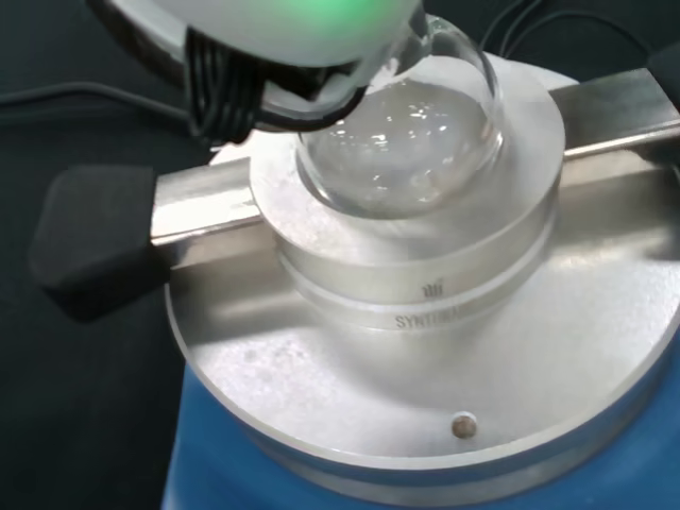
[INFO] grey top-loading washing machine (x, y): Can't see any grey top-loading washing machine
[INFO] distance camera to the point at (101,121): 15.2 inches
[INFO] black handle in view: Yes
